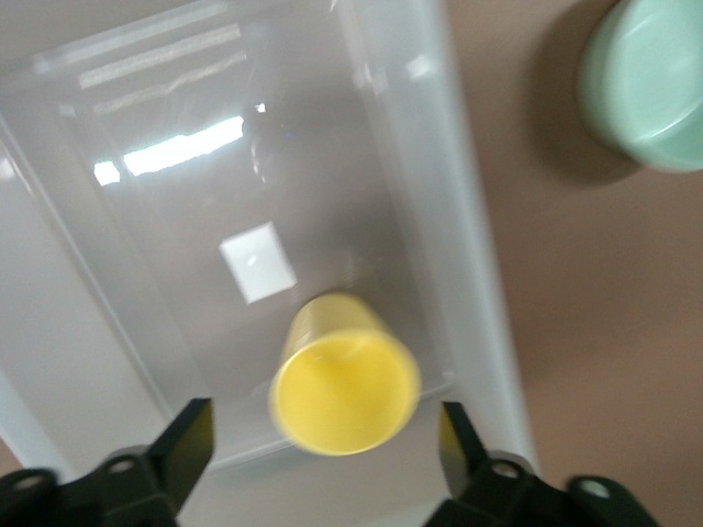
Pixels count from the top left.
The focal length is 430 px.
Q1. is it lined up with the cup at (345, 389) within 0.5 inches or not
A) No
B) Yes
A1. A)

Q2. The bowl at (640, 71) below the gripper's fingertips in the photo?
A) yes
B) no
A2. B)

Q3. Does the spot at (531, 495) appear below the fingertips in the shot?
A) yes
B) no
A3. A)

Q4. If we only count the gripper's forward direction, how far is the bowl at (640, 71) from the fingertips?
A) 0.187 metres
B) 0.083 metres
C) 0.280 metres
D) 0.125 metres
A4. D)

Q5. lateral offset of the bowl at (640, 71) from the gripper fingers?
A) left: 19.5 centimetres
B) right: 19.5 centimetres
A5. B)

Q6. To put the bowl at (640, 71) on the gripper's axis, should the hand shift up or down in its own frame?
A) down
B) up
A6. B)

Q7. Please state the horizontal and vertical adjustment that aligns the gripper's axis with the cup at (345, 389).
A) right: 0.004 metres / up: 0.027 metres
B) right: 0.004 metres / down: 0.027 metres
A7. B)

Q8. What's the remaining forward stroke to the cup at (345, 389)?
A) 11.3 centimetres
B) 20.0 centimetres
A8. A)

